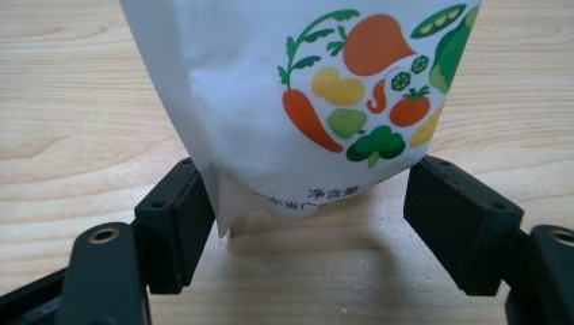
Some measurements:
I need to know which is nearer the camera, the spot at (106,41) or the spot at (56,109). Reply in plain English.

That's the spot at (56,109).

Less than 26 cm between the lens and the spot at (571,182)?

yep

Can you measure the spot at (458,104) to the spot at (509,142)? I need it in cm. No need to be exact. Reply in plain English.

It's about 3 cm.

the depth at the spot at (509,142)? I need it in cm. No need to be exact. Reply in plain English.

The camera is 14 cm from the spot at (509,142).

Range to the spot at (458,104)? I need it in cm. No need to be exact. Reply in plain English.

15 cm, roughly.

